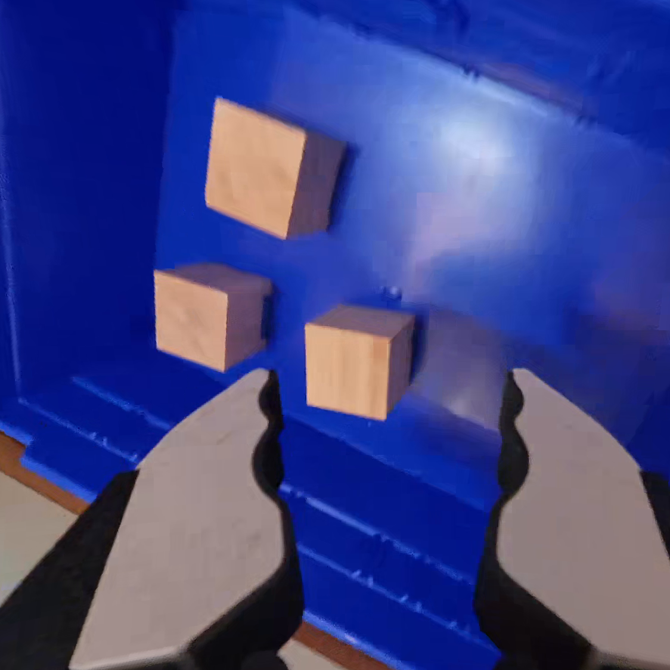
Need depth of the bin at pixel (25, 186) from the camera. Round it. Depth: 0.22 m.
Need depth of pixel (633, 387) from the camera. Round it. Depth: 0.20 m.
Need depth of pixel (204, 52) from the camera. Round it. Depth: 0.24 m.
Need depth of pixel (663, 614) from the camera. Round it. Depth: 0.05 m.
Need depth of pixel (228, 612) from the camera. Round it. Depth: 0.06 m.
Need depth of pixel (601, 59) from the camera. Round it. Depth: 0.13 m.
